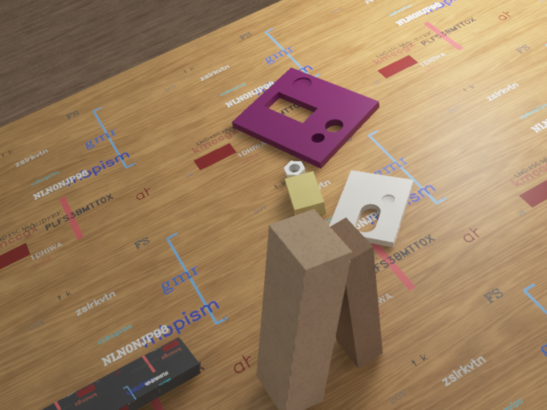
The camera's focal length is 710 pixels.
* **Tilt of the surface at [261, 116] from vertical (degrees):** 90
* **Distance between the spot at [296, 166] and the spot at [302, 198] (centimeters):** 7.7
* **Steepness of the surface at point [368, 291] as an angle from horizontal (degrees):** 90
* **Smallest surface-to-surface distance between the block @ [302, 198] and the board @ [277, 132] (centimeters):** 2.7
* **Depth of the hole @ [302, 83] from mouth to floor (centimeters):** 0.3
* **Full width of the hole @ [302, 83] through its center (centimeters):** 3.0
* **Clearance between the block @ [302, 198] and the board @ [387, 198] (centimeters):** 1.3
